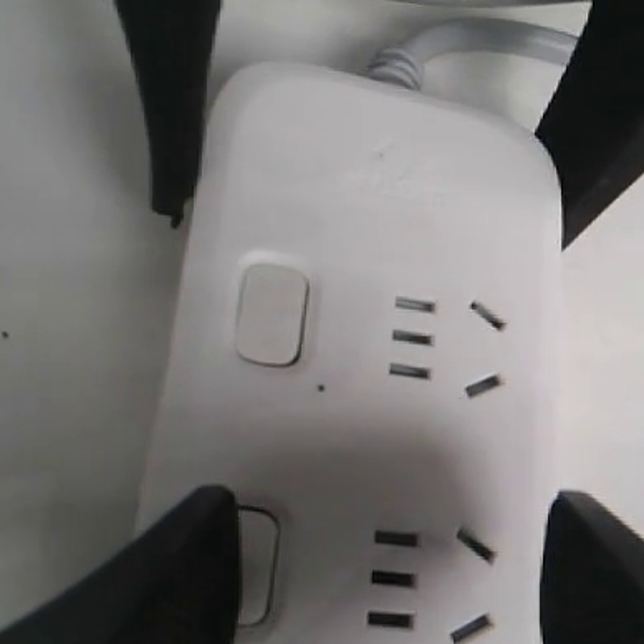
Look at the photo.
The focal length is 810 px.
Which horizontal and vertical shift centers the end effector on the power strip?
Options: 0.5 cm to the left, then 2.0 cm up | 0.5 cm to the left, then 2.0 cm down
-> 0.5 cm to the left, then 2.0 cm up
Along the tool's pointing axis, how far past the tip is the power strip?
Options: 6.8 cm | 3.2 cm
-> 3.2 cm
